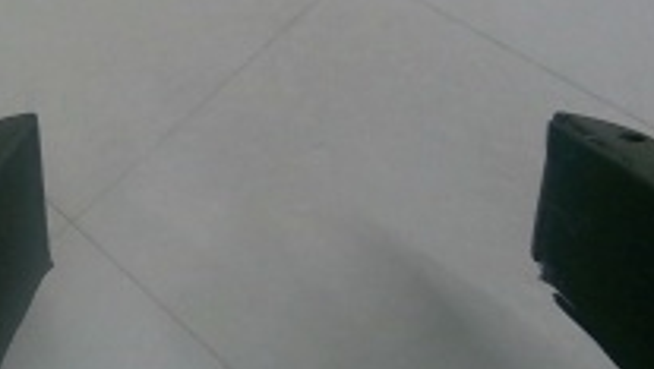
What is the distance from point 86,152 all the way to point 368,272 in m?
0.06

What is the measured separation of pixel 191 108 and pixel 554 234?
79 mm

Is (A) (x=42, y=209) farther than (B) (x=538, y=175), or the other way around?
(B) (x=538, y=175)

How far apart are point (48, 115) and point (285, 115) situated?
52 mm

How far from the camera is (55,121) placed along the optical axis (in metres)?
0.14

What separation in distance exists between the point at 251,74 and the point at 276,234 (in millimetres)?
39

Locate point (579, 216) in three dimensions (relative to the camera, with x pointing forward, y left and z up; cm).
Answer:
(9.3, -3.1, -0.4)

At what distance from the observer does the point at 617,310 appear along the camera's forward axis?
8.8 cm

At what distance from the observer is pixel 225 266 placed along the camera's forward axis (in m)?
0.13

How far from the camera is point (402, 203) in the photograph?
5.47 inches

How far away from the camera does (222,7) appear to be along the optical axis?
6.29 inches

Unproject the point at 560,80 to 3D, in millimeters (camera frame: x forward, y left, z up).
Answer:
(157, -50, 23)

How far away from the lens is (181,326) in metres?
0.12

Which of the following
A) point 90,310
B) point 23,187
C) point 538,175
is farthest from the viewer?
point 538,175

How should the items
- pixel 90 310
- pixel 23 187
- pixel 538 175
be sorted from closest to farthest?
1. pixel 23 187
2. pixel 90 310
3. pixel 538 175

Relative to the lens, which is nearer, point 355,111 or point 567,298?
point 567,298

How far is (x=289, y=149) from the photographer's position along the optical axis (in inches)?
5.62

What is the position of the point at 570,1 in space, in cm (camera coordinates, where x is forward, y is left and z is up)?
(16.8, -5.7, 4.4)

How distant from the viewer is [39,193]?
91 mm

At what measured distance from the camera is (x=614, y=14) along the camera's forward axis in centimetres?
16.8

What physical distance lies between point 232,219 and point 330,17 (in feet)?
0.19

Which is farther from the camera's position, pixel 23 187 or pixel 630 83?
pixel 630 83
